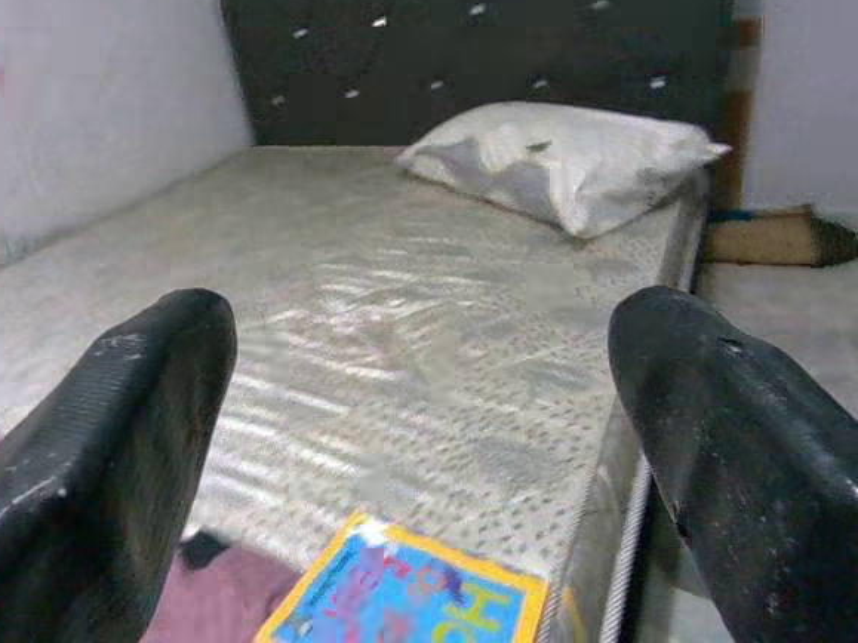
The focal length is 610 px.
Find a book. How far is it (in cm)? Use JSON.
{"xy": [408, 596], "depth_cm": 47.2}
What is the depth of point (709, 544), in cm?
7.6
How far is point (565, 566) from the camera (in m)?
0.503
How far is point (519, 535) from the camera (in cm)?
52.9
